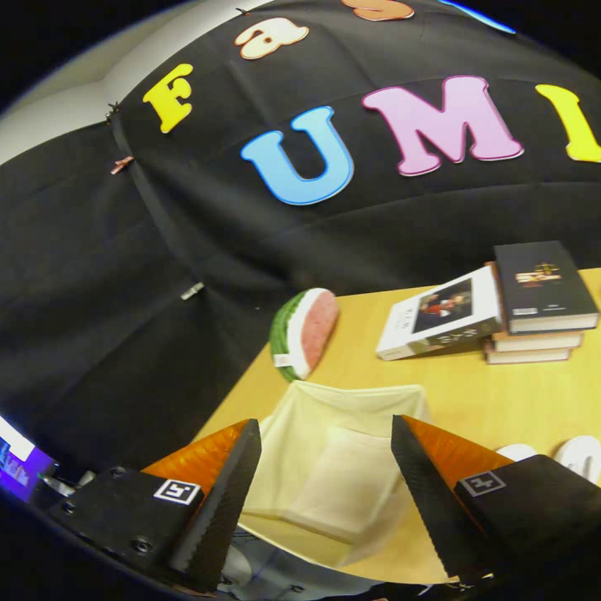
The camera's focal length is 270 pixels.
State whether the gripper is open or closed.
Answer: Open
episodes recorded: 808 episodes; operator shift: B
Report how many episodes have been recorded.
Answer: 808 episodes
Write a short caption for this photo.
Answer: Gripper over a tabletop with colourful letters behind
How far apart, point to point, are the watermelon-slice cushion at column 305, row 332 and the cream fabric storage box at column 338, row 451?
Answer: 30.9 centimeters
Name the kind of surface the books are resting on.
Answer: A light wooden table
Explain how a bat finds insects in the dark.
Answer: Many bats use echolocation, making high-pitched calls and listening for the echoes.
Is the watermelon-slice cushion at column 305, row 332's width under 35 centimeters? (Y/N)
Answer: Y
